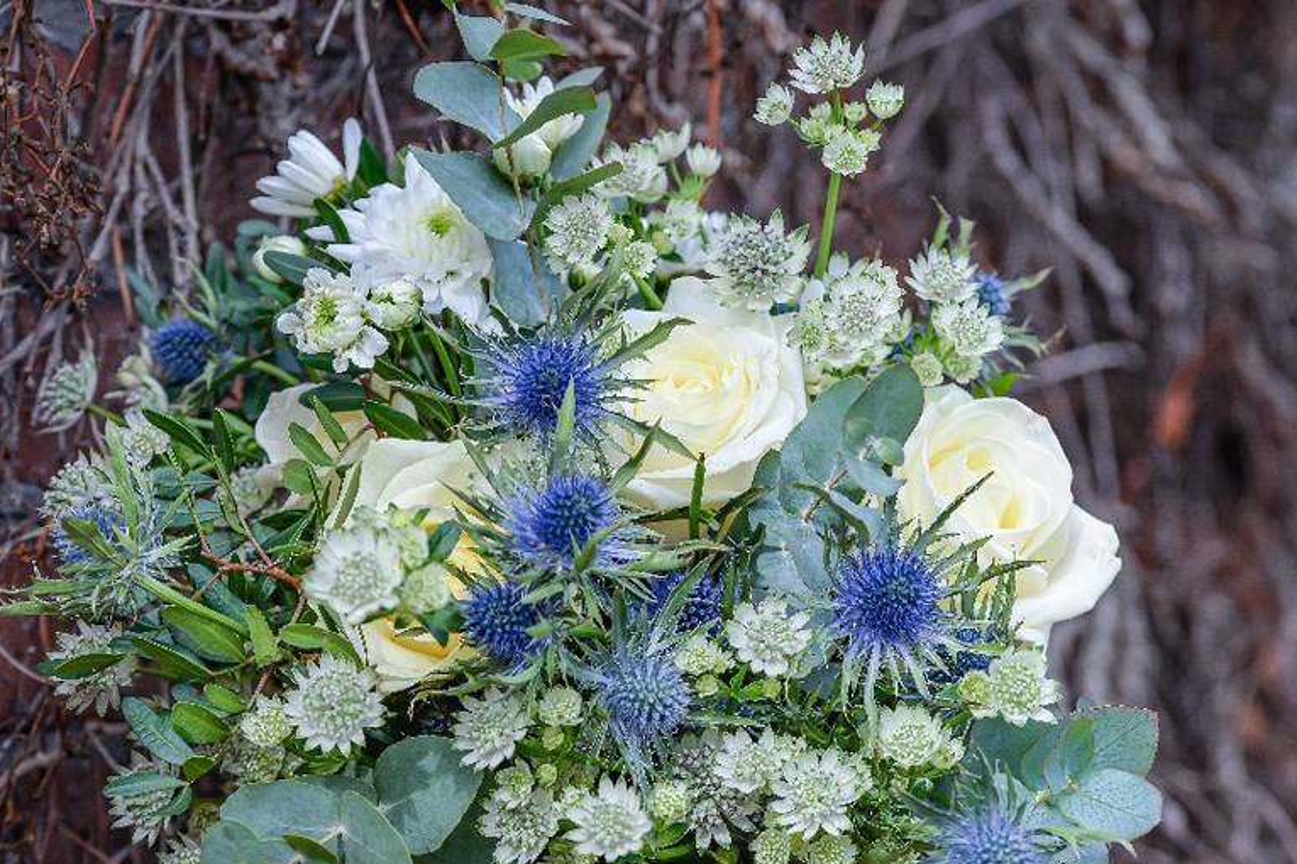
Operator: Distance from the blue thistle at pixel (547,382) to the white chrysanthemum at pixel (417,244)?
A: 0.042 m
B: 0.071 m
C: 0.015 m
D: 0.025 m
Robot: B
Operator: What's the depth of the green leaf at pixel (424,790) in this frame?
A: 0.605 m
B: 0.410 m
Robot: A
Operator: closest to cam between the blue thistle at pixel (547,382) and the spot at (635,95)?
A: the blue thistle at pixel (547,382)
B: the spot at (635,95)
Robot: A
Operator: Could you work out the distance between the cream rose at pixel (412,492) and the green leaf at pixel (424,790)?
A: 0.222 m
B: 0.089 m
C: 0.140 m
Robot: B
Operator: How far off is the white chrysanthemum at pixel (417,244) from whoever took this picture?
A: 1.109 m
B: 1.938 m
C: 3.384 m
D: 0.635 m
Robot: D
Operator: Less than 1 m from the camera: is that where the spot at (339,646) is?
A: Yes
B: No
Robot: A
